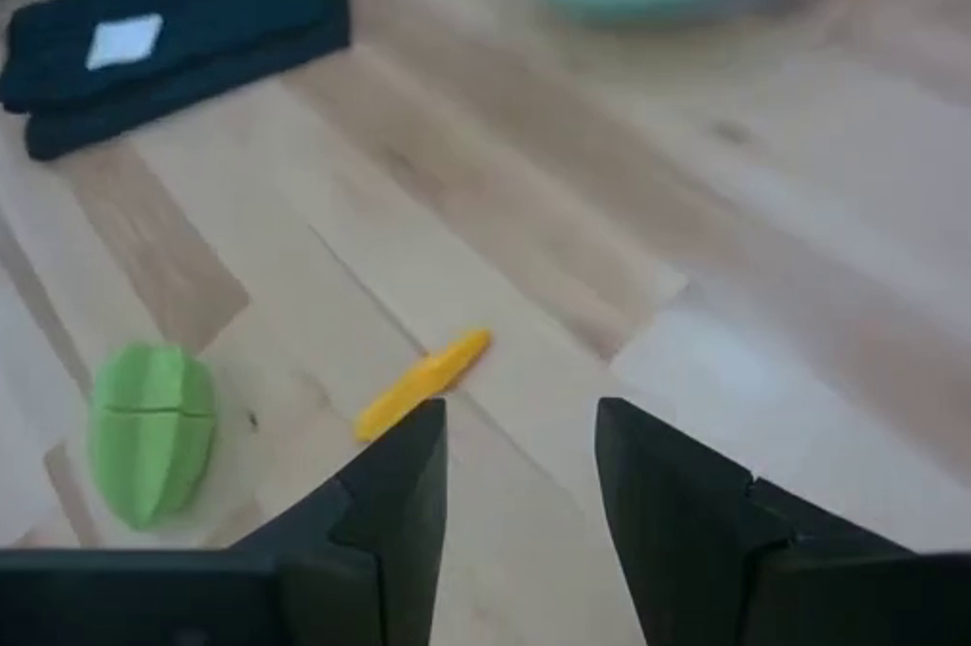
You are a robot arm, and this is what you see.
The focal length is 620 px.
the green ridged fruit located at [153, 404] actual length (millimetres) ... 75
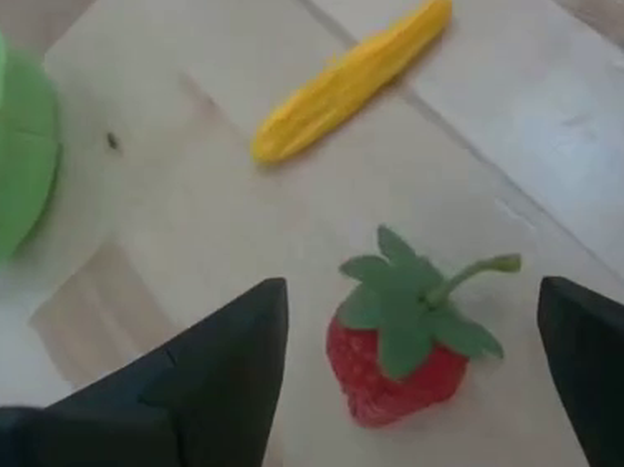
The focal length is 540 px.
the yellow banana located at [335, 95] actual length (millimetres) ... 70
